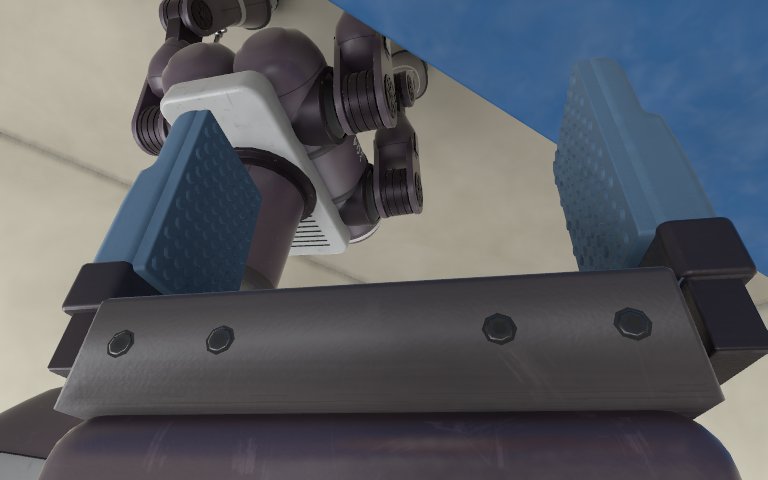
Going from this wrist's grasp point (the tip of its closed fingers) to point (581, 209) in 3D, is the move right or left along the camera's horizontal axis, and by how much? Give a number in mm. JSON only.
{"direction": "right", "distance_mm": 47}

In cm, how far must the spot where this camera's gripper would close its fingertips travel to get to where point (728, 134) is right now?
37.2

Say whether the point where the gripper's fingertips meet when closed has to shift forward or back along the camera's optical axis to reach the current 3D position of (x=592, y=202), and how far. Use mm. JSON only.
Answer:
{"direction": "back", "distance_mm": 31}

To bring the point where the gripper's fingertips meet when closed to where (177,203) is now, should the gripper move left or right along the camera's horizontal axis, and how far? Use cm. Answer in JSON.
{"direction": "left", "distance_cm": 5.1}

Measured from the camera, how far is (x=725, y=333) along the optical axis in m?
0.064

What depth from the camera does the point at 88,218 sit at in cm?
173.5

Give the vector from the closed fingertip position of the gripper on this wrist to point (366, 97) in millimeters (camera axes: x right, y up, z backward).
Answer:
(-29, 193, -554)

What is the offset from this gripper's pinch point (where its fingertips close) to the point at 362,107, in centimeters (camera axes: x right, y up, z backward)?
(-3.6, 18.0, -56.0)

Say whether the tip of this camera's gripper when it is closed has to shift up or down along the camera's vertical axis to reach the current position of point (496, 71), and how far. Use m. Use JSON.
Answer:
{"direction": "up", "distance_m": 0.105}

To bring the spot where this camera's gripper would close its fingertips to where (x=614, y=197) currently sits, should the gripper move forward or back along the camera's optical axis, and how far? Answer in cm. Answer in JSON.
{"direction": "back", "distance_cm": 4.2}

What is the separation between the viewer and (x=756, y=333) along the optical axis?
63 mm

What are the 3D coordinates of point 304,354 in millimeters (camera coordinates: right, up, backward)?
(-12, -17, -65)

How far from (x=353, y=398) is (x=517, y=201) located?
1615 millimetres

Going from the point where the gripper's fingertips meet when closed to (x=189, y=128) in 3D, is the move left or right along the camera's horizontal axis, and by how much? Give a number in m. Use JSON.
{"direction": "left", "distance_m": 0.054}

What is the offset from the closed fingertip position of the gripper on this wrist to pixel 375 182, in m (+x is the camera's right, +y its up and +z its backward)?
(-0.019, 0.085, -0.739)

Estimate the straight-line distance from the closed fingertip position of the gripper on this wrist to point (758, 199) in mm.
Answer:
452

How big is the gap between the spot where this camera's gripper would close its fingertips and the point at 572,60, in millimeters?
269

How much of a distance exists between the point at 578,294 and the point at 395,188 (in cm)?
79.8

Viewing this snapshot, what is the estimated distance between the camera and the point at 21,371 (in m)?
1.424
